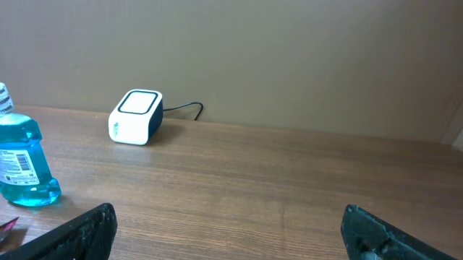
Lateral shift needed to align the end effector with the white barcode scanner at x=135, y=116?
Left by 20.0cm

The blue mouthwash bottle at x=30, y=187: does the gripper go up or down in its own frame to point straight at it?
Down

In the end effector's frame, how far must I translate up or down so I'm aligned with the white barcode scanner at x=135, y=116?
Down by 11.0cm

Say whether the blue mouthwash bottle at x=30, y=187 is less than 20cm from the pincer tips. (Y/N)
N

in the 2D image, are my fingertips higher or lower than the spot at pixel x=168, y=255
Higher

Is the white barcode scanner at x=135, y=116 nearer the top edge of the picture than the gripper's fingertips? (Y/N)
Y

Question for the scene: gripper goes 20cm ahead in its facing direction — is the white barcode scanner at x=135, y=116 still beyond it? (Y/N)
Y

